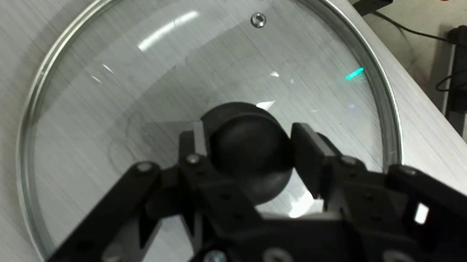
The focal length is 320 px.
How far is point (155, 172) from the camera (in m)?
0.115
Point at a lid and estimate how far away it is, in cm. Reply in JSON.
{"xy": [210, 33], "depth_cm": 22.4}
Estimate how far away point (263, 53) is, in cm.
22.9
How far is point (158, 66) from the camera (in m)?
0.218
